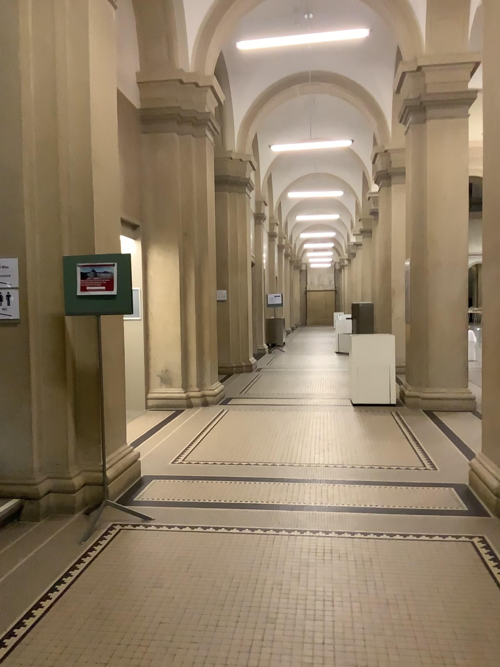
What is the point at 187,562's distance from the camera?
3119 millimetres

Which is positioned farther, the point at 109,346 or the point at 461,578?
the point at 109,346

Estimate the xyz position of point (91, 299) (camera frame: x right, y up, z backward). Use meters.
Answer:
(-1.06, 0.21, -3.67)

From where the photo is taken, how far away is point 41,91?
3.91 metres

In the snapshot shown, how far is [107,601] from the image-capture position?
2.73 m

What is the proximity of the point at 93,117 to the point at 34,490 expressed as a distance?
275 centimetres

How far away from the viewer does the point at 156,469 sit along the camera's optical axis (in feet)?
15.6

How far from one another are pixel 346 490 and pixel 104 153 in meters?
3.18

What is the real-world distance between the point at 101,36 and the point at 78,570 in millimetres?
3745

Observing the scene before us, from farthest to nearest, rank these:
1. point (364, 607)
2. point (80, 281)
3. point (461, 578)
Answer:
point (80, 281) → point (461, 578) → point (364, 607)

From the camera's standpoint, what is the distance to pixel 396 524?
360cm

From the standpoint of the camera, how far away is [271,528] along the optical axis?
356 centimetres

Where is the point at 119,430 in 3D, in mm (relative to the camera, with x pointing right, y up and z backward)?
(-988, -740, -4172)

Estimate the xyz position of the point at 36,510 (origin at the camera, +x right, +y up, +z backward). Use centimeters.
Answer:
(-147, -123, -380)

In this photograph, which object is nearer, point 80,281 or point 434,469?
point 80,281

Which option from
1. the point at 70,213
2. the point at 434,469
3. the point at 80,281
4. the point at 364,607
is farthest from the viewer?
the point at 434,469

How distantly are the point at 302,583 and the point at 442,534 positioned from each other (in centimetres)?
108

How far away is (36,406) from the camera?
395cm

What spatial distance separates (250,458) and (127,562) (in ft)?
6.43

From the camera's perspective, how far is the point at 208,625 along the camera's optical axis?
2.53 metres

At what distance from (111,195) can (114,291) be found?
1.07m

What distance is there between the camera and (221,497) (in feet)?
13.6
